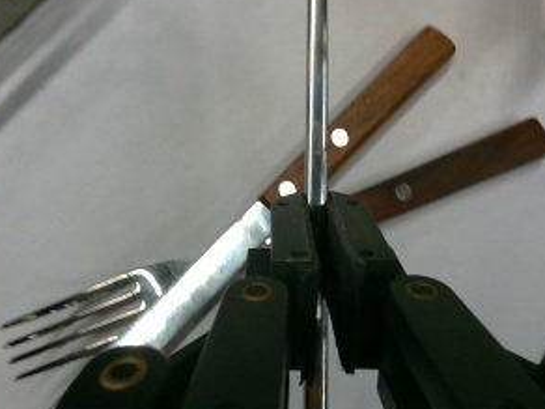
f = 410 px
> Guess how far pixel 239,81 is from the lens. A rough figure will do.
16 centimetres from the camera.
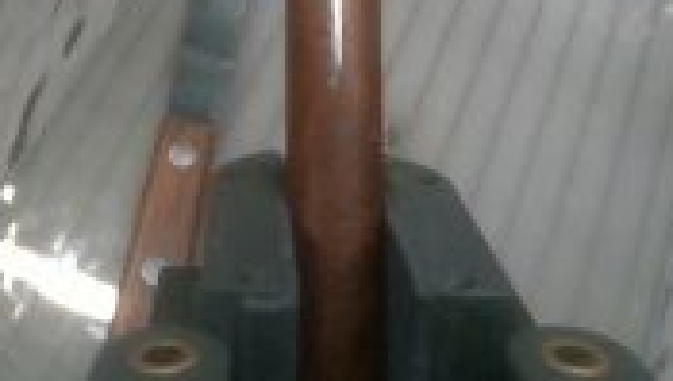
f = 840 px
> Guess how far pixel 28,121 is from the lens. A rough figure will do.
18 centimetres from the camera.
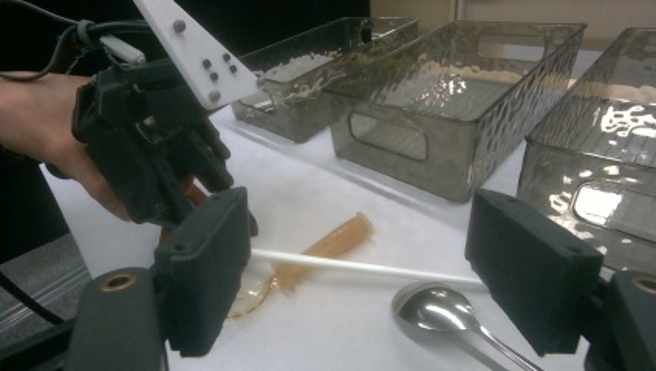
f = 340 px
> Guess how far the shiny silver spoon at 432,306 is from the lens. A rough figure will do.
20 centimetres from the camera.
